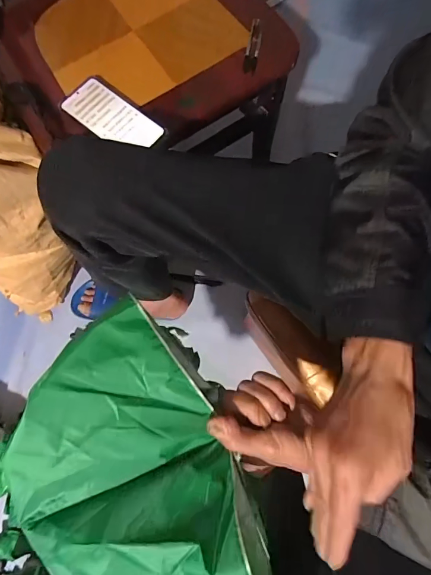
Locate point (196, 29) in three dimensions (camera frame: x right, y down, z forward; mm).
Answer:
(-31, -419, 593)

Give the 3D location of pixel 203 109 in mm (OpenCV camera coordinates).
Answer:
(-18, -276, 565)

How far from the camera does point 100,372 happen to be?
0.339m

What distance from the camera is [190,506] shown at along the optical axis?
12.57 inches

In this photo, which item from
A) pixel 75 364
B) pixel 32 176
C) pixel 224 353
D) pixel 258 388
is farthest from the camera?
pixel 224 353

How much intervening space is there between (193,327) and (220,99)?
50.1cm

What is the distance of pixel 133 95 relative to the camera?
603 millimetres

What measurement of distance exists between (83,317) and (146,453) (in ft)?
2.024

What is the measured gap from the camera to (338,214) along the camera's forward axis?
39.0cm

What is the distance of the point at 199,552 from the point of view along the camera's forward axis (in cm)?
29.3

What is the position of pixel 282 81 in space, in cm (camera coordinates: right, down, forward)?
(11.7, -36.0, 63.8)

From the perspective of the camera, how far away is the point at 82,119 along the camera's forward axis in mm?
542

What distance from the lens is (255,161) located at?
44.4 centimetres

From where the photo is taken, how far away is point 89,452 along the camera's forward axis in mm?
331

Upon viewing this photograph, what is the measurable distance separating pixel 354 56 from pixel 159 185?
1045mm

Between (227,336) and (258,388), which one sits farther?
(227,336)

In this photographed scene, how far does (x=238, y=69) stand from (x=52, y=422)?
0.561 metres

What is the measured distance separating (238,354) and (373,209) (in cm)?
58.9

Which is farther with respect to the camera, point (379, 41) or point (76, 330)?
point (379, 41)

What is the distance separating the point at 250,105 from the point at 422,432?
599 mm

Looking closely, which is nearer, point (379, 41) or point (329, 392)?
point (329, 392)

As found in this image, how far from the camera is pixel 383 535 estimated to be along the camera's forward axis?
349 millimetres

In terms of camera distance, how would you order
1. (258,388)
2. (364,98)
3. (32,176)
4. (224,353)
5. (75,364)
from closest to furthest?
(75,364), (258,388), (32,176), (224,353), (364,98)
